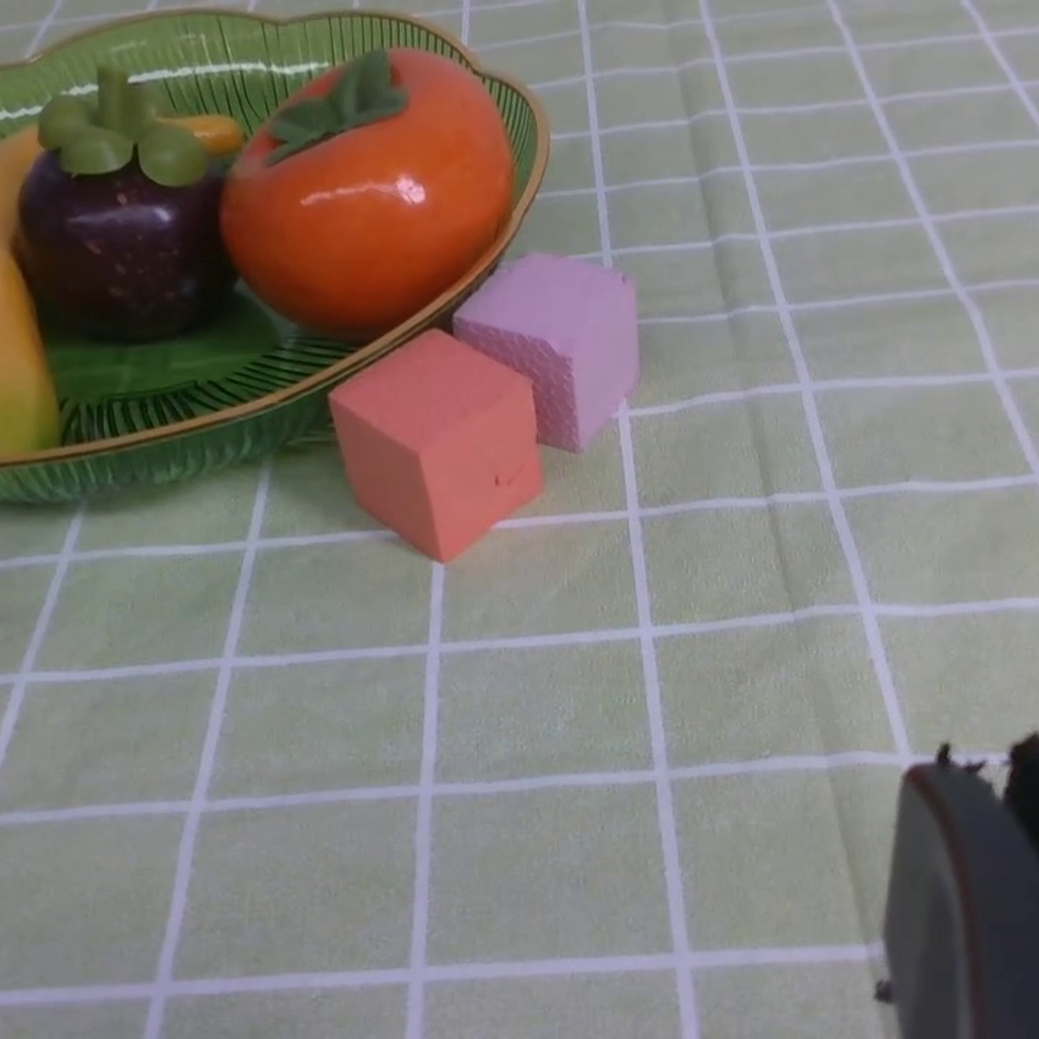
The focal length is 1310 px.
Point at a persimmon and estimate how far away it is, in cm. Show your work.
Location: (368, 189)
Opposite edges: (263, 299), (481, 81)
Span in the image = sqrt((481 - 263)**2 + (299 - 81)**2) = 308 px
Physical span ~ 8.0 cm
Distance = focal length * physical span / span in the image = 1310 * 8.0 / 308 = 34.0 cm
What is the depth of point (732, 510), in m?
0.309
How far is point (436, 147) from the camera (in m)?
0.323
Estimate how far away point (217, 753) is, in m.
0.277
